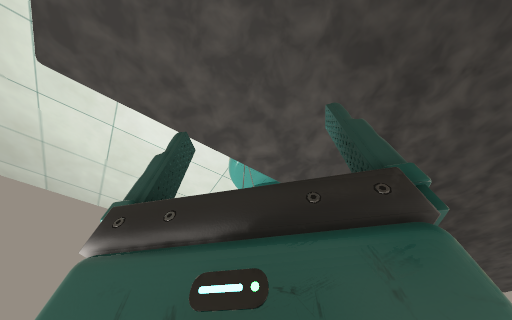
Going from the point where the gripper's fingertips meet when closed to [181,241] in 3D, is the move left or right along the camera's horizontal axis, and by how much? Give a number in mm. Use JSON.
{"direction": "left", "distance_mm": 22}

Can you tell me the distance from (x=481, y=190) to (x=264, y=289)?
74.0 cm

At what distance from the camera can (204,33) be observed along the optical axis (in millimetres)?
277

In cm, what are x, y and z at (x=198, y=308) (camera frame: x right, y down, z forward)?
(-1.3, 3.3, 4.1)

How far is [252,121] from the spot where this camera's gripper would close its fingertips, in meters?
0.22

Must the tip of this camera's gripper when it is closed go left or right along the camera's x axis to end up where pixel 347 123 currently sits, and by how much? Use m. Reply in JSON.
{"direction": "right", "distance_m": 0.055}

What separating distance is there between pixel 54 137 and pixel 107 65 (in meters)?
1.49

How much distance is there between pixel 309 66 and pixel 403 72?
0.16 meters

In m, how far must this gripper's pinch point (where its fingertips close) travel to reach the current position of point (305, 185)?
0.10

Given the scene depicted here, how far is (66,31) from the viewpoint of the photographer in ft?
0.91

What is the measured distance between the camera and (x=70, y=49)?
0.959 ft

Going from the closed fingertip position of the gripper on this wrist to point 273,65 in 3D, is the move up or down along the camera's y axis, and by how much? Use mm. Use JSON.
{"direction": "up", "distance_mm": 131}

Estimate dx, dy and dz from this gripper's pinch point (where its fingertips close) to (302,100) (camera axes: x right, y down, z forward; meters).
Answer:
(0.087, -0.084, 0.189)

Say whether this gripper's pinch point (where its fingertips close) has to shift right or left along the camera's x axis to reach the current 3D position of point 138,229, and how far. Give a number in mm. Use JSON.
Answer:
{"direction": "left", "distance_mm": 40}

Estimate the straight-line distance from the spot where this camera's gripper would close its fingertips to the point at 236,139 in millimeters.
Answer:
247

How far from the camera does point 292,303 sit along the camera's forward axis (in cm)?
3.9

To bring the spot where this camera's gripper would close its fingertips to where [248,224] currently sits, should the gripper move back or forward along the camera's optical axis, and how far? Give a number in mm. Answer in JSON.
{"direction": "back", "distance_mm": 94}

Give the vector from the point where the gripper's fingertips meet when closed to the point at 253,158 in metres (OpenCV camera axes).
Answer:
(-0.005, 0.022, 0.275)

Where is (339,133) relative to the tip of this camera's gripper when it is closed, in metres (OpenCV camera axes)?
(0.054, 0.008, -0.034)

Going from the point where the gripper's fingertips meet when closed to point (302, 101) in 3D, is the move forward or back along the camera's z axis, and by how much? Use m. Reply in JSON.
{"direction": "forward", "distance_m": 0.190}
